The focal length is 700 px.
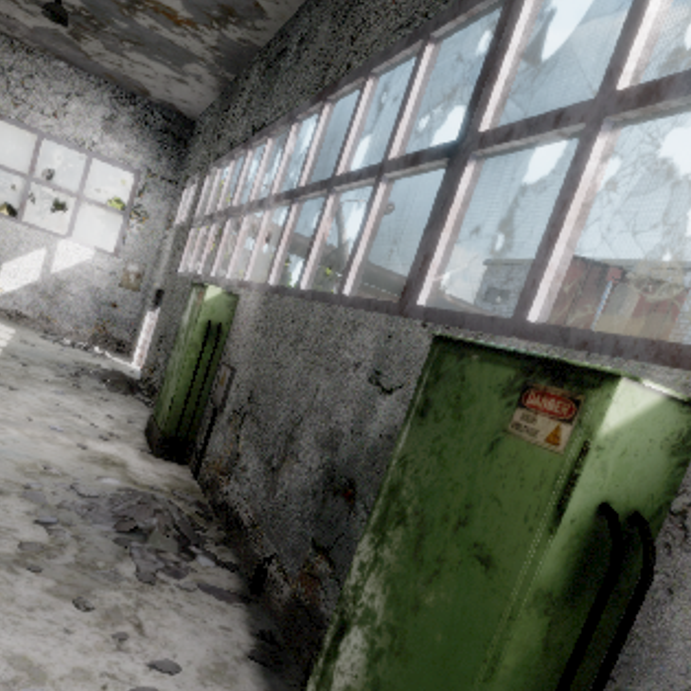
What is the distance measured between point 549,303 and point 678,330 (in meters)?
33.0

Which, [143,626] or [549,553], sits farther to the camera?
[143,626]

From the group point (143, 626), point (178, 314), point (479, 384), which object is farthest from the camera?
point (178, 314)

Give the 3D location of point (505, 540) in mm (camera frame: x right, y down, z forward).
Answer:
(606, 751, 2599)

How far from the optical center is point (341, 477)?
203 inches

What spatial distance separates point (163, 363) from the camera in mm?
14306

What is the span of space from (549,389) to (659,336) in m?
14.2

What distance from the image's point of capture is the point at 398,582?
3.14 meters

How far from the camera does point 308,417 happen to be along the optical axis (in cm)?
614

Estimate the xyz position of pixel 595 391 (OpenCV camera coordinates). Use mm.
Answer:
(860, 178, 2474)

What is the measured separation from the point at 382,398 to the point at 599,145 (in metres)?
2.03

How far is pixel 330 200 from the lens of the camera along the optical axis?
767cm

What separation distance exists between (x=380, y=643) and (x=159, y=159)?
19589 millimetres

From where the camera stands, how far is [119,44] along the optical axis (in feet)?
54.6

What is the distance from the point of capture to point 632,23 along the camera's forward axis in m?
3.94

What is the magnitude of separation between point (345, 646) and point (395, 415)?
1727 millimetres

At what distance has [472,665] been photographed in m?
2.50

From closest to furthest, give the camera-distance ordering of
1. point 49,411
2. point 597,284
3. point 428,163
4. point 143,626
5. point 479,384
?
point 479,384 → point 143,626 → point 428,163 → point 49,411 → point 597,284

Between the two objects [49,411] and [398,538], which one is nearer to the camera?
[398,538]

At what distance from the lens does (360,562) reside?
11.5ft

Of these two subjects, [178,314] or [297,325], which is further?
[178,314]

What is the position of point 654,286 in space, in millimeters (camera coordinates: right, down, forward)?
(6543, -1099, 15685)

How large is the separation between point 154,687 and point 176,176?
18.8 meters
